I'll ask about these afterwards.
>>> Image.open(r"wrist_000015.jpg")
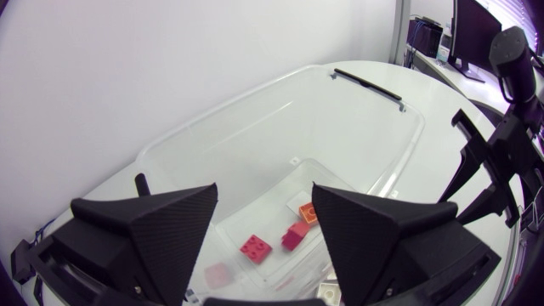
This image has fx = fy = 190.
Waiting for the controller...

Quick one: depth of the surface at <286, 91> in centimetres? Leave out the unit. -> 26.0
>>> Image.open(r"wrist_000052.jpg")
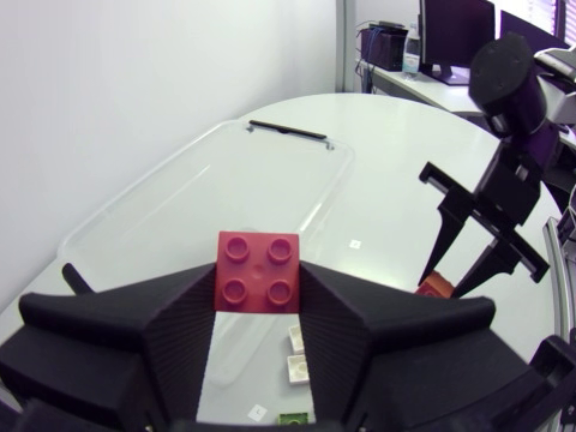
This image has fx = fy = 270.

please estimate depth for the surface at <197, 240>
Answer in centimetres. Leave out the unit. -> 35.4
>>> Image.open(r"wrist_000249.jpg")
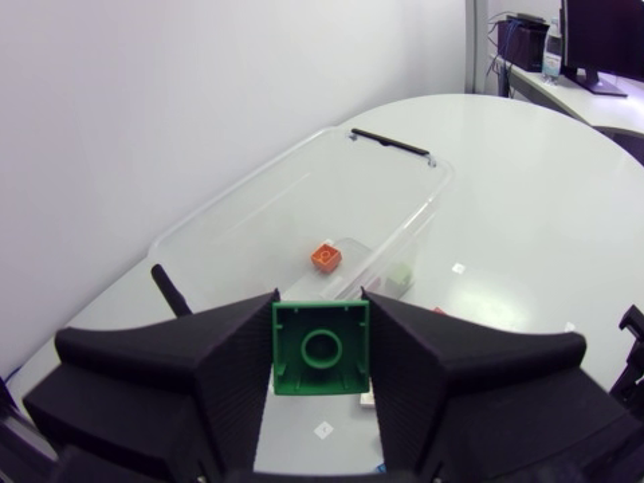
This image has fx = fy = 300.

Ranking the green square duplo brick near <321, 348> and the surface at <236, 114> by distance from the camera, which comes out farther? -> surface at <236, 114>
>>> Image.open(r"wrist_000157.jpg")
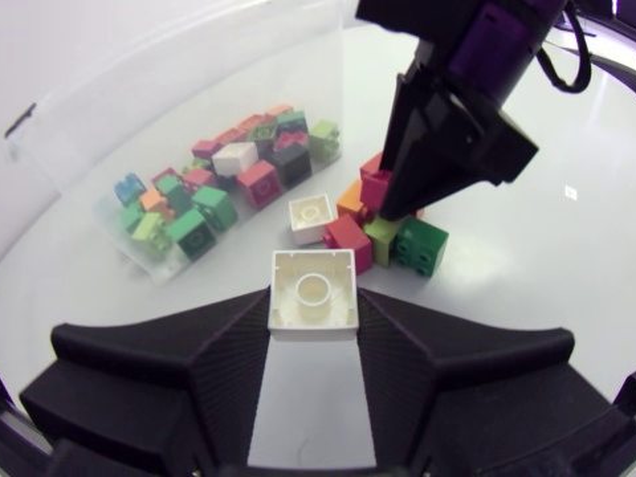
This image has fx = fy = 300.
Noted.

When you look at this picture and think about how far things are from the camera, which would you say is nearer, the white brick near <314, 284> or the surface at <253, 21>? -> white brick near <314, 284>
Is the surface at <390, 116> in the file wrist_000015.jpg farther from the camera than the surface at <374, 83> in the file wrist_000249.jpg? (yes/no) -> No.
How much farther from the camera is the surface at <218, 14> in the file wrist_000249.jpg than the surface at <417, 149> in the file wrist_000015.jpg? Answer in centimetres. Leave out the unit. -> 7.1
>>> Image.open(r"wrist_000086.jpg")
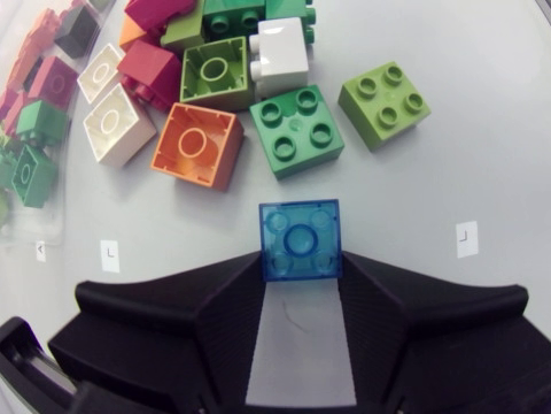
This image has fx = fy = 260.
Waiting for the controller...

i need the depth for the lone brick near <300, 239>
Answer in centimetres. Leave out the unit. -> 10.0
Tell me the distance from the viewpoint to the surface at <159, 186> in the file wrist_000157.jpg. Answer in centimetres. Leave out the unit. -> 18.3
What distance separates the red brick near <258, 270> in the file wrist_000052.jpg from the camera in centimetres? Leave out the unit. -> 9.1
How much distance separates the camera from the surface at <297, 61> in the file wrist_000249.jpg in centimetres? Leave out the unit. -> 59.7
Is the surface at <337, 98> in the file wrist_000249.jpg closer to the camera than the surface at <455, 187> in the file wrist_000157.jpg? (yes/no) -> No.
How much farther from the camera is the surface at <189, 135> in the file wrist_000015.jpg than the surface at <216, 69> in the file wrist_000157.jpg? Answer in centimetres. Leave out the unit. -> 4.8
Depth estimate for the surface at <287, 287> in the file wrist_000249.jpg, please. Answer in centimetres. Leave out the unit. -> 43.2
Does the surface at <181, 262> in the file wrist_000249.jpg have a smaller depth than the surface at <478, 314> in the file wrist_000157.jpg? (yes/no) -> No.
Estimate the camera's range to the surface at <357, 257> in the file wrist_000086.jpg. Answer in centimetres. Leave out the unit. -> 8.9
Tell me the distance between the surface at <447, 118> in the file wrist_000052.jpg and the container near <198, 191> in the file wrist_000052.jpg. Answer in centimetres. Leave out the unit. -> 86.0
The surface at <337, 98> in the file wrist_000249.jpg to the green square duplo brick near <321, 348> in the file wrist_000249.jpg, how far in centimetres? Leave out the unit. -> 76.5
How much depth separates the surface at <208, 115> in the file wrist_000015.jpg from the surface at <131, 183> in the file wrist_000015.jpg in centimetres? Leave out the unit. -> 15.9
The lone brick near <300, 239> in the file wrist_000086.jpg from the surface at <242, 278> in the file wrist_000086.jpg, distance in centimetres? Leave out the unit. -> 3.4
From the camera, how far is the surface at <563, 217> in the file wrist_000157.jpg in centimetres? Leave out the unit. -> 20.8
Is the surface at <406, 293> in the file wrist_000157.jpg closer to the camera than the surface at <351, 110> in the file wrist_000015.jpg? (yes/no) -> Yes.
